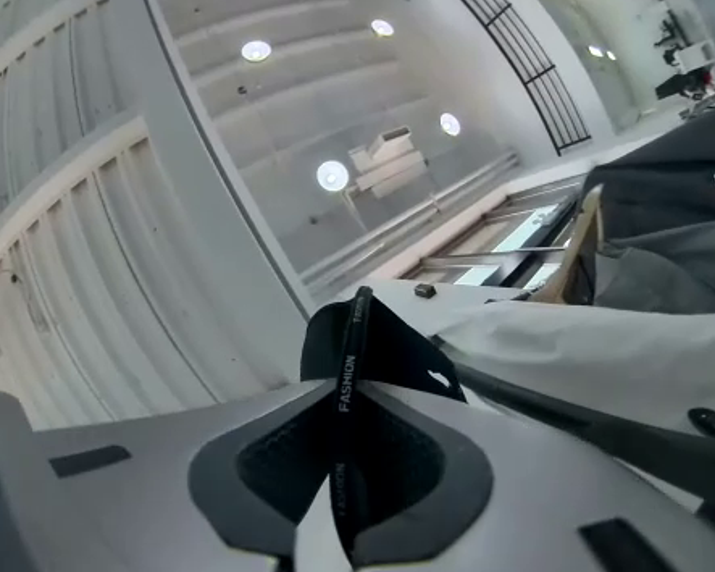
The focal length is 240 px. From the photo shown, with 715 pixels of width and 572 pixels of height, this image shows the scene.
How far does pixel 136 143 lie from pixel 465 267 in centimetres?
342.6

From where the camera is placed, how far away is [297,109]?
4667 mm

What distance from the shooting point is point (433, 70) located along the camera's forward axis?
17.160ft

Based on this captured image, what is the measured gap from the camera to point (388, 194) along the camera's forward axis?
4.69 meters

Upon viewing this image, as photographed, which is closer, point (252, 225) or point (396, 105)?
point (252, 225)

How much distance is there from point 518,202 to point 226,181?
5.08 meters

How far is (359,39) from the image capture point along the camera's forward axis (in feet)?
16.39

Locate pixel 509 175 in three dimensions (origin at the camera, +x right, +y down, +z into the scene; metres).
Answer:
(3.778, -2.654, 5.149)

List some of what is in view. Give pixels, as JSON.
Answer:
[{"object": "cap", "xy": [384, 354]}]

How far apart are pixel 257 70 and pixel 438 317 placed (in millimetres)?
6504

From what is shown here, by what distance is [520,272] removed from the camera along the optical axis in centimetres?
201.2

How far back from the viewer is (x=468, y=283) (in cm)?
244.1

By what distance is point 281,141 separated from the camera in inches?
181.59

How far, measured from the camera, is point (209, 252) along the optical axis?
1.06 meters

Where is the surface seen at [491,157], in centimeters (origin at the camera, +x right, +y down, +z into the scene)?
(362.1, -335.5, 557.3)

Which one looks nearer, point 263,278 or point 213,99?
point 263,278

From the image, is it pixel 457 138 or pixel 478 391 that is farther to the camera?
pixel 457 138

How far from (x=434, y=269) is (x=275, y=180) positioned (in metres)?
3.62
